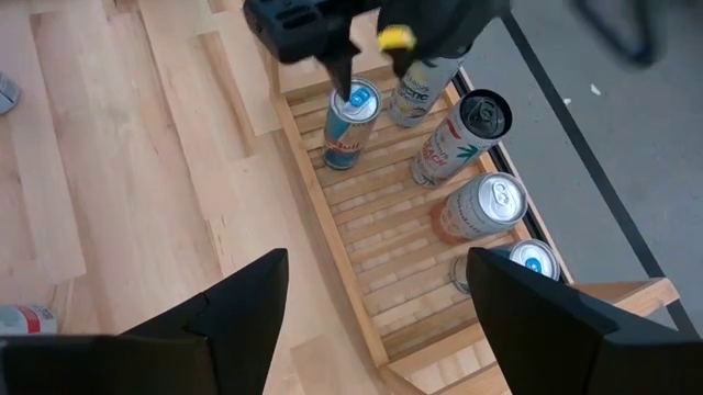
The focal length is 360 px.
farther from the fingertips — the silver can at 428,76 or the blue-bodied can at 353,114?
silver can
Spatially speaking, is the gripper on the right-hand side of the Spindrift can at 475,126?
No.
With a forward move of 20 inches, do the fingertips end up short of where they'd be level with the Spindrift can at 475,126?
No.
